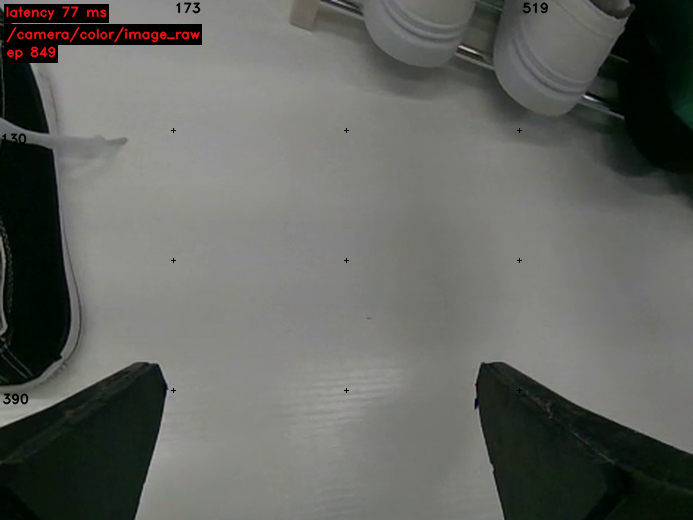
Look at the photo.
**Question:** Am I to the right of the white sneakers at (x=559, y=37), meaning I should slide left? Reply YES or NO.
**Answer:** NO

